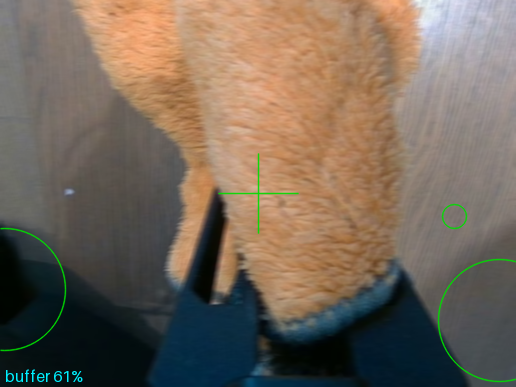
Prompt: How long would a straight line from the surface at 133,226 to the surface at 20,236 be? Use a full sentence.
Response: Going straight from the surface at 133,226 to the surface at 20,236 covers 141 mm.

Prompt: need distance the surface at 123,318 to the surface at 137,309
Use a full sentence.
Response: The actual distance between the surface at 123,318 and the surface at 137,309 is close to 26 mm.

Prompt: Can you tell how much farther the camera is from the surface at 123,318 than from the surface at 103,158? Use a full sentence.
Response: How much farther the surface at 123,318 is than the surface at 103,158 from the camera: 90 mm.

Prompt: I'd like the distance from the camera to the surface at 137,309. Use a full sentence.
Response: From where the picture was taken, the surface at 137,309 is about 541 mm away.

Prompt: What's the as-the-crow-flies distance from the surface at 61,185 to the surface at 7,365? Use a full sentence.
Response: Between the surface at 61,185 and the surface at 7,365, the distance is 210 mm.

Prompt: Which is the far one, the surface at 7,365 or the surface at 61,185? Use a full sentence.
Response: Comparing how far the surface at 7,365 and the surface at 61,185 are from the camera, the farther is the surface at 61,185.

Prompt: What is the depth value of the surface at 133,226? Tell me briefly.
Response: The depth at the surface at 133,226 is 491 mm.

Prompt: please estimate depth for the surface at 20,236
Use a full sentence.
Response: The distance between the lens and the surface at 20,236 is 502 mm.

